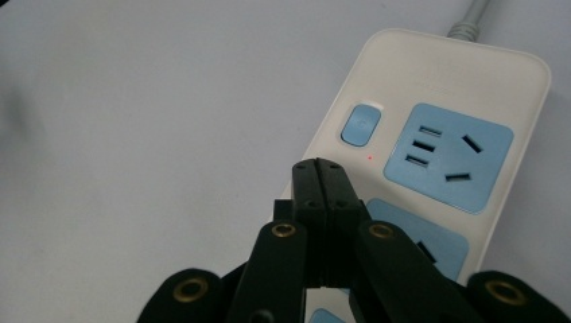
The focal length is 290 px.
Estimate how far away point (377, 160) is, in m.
0.110
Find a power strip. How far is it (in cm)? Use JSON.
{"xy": [424, 131], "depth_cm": 11.0}
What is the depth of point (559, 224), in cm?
11.1
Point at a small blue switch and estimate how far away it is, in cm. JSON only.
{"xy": [360, 125], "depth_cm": 11.7}
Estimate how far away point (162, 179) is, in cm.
17.4
